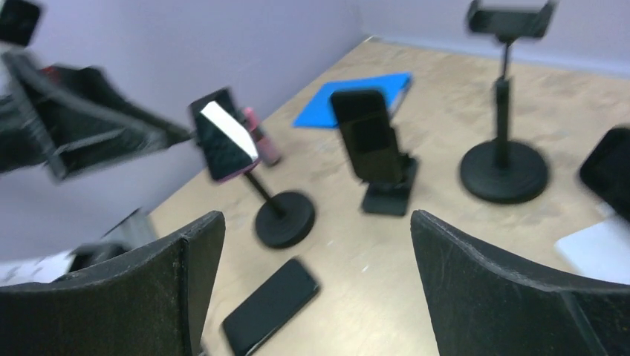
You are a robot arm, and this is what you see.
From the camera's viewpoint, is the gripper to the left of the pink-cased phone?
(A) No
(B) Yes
(A)
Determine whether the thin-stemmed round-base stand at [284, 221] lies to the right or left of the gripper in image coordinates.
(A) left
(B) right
(A)
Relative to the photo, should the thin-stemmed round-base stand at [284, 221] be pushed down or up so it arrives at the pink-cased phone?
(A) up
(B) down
(A)
